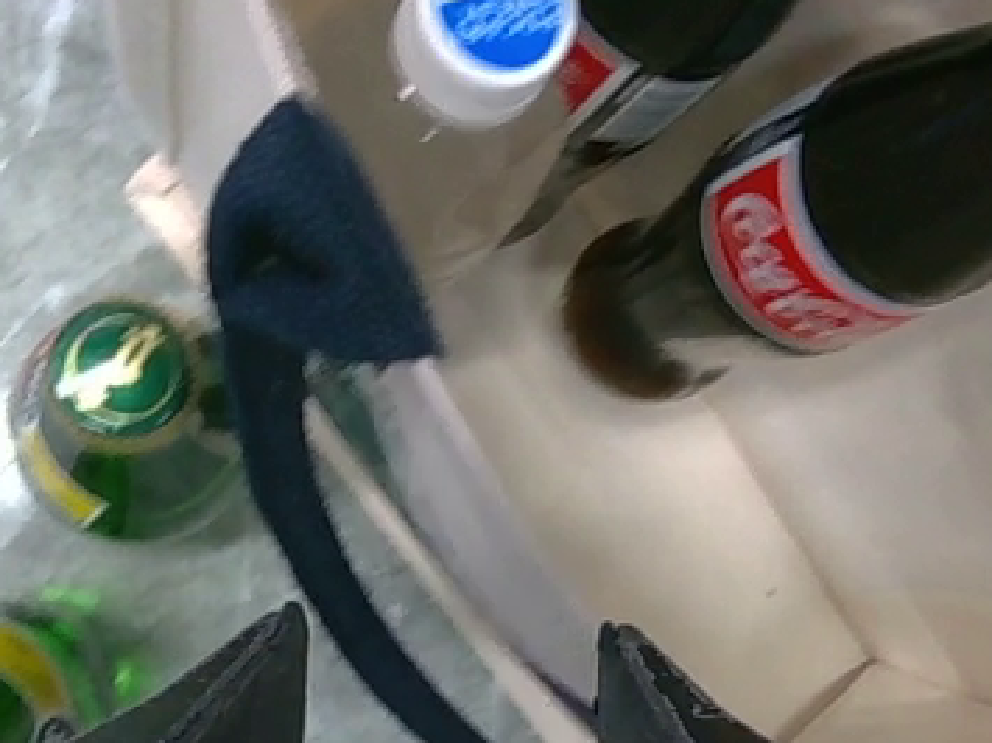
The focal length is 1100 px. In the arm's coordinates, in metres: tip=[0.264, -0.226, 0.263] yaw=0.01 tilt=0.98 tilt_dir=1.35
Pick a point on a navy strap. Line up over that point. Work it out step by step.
Navy strap: pixel (317, 283)
Spot straight below the gripper: (252, 598)
Offset right in the image: about -0.020 m (as if seen from straight overhead; perspective puts the point's pixel right of the landing spot)
Offset up in the image: about 0.047 m
Image right, in the arm's axes = (cos(yaw), sin(yaw)) = (cos(0.01), sin(0.01)) = (1.000, 0.010)
Image up, in the arm's axes = (-sin(yaw), cos(yaw)) = (-0.010, 1.000)
Move = offset right * image right + offset up * image up = -0.020 * (1.000, 0.010) + 0.047 * (-0.010, 1.000) = (-0.020, 0.047) m
Goal = tip + move = (0.264, -0.226) + (-0.020, 0.047) = (0.244, -0.179) m
Length of the move = sqrt((-0.020)^2 + 0.047^2) = 0.051 m
Lined up before the move (within 0.02 m)? 0.051 >= 0.02, so no
